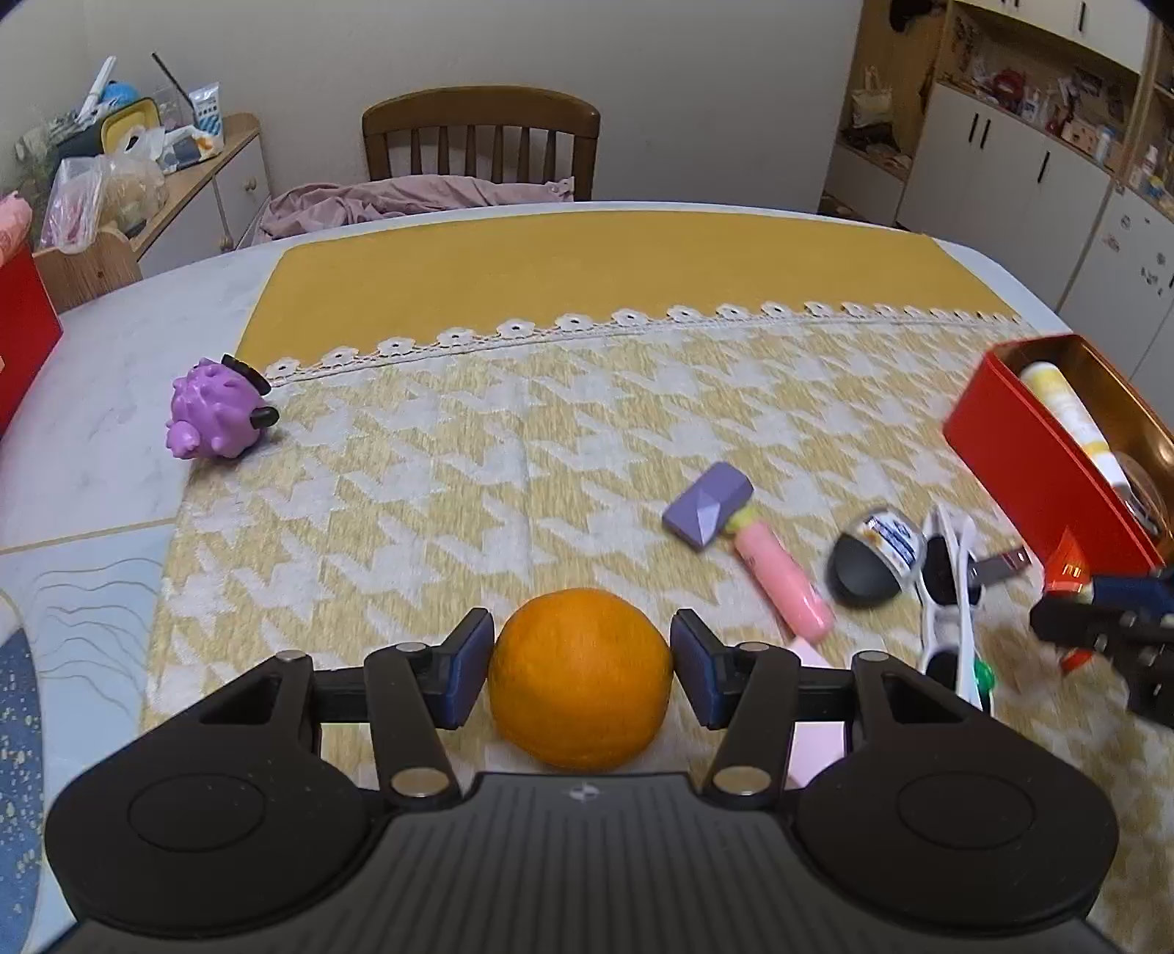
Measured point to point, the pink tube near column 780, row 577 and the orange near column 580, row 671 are 0.106 m apart.
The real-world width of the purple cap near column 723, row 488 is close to 0.021 m.
